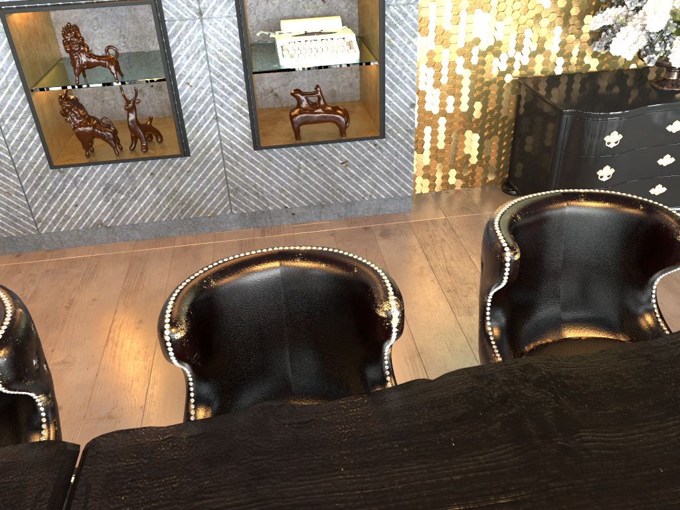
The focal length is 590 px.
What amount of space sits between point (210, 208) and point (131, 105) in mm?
715

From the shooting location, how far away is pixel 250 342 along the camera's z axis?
1.34 m

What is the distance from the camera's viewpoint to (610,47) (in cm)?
304

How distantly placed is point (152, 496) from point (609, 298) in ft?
3.94

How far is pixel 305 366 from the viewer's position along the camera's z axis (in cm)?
139

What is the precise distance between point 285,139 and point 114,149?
0.93 meters

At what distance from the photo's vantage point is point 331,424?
44.1 inches

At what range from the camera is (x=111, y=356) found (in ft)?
8.80

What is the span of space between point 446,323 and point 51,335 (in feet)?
6.20

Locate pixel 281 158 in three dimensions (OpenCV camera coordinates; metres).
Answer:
(-0.33, -0.52, 3.37)

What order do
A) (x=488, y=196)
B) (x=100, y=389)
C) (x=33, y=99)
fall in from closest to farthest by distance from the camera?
(x=100, y=389)
(x=33, y=99)
(x=488, y=196)

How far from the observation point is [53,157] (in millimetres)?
3159

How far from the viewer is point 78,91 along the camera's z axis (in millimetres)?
3592

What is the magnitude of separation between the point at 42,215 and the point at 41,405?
240cm

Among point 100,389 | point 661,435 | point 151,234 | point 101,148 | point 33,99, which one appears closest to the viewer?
point 661,435

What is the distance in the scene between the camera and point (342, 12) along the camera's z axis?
11.7ft

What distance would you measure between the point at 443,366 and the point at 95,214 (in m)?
2.16

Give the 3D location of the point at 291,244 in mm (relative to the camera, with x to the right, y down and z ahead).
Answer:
(-282, -29, 3443)

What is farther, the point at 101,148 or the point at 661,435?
the point at 101,148

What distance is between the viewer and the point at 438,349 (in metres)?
2.63

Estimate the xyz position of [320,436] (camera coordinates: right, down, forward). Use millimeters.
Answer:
(-36, 349, 1097)

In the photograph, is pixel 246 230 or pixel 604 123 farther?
pixel 246 230

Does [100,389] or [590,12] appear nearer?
[100,389]
